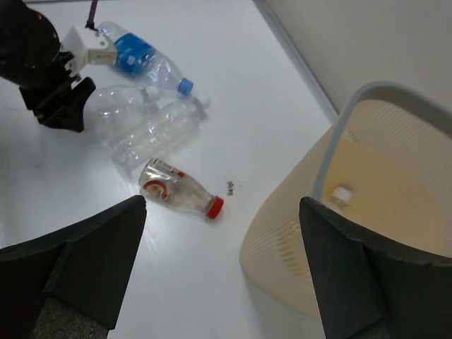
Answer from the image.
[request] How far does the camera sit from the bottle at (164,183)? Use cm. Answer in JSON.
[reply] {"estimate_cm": 46.3}
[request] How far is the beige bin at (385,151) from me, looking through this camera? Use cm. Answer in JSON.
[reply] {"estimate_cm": 38.4}
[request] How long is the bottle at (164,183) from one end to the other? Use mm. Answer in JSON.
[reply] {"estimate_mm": 145}
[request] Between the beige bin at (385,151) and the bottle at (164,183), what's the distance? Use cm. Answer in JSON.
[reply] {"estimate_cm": 34.0}
